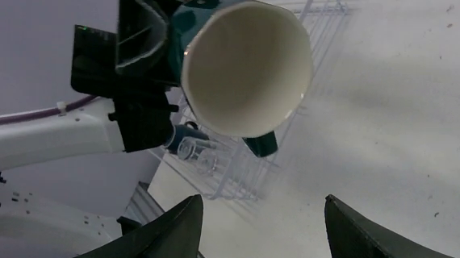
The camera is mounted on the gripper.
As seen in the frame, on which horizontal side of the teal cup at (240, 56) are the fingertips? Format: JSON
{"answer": "right"}
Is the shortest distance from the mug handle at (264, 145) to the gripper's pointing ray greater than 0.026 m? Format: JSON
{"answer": true}
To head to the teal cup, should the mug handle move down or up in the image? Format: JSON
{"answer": "up"}
